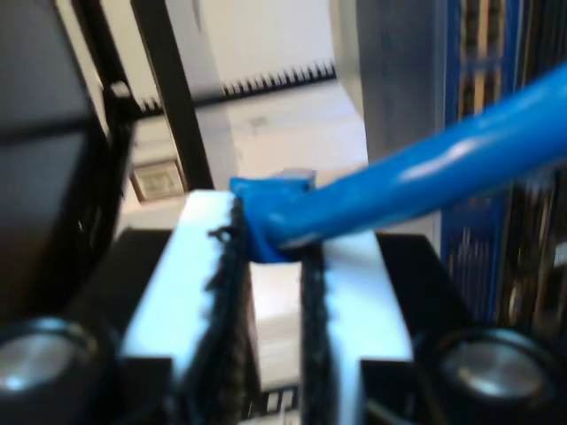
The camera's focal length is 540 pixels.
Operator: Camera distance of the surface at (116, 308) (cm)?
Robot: 7.3 cm
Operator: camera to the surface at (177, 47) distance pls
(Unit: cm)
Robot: 29.3 cm
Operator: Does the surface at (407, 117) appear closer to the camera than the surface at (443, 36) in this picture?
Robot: no
